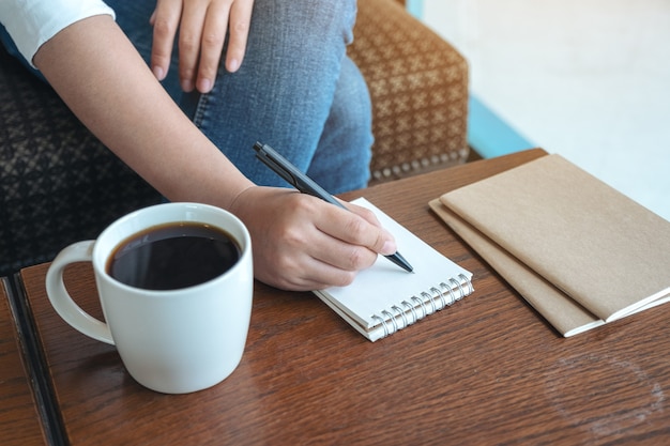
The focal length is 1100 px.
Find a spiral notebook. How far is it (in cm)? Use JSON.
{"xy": [397, 286], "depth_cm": 66.6}
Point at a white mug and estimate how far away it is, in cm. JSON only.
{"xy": [164, 317], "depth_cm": 55.9}
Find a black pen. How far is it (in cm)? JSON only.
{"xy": [307, 186], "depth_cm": 66.3}
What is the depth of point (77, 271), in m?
0.69
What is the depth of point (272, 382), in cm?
60.8
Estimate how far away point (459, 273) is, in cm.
67.4
